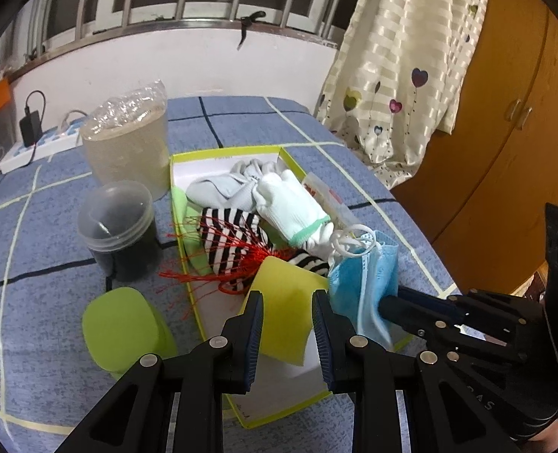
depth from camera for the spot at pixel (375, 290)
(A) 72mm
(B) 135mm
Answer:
(B)
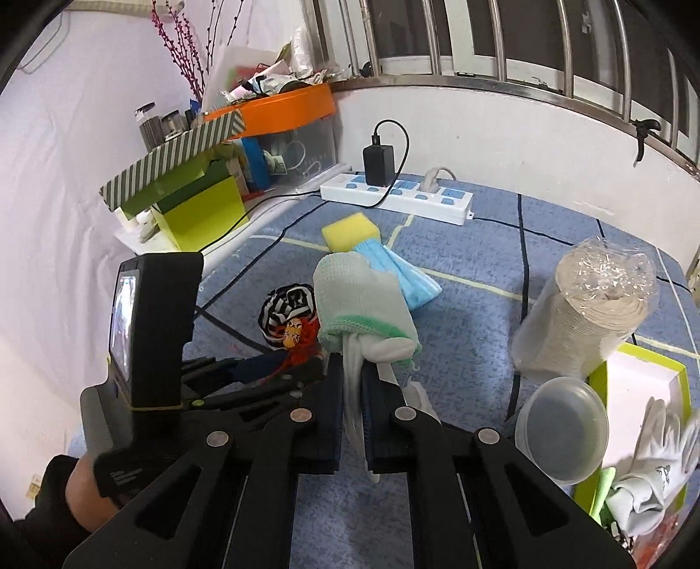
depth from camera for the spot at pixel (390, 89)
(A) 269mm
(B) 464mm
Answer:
(B)
